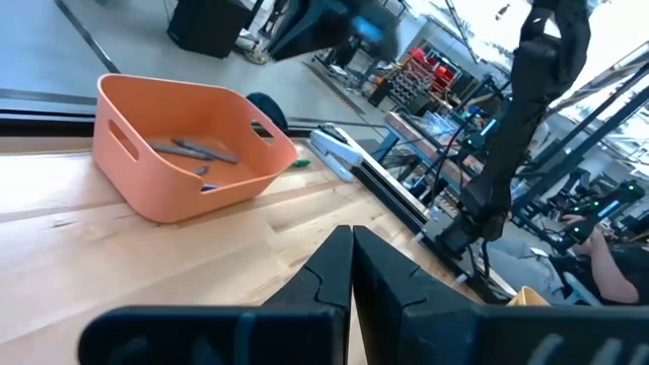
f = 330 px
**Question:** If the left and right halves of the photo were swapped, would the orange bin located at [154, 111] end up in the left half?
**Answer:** no

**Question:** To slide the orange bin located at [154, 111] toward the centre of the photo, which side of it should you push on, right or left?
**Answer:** left

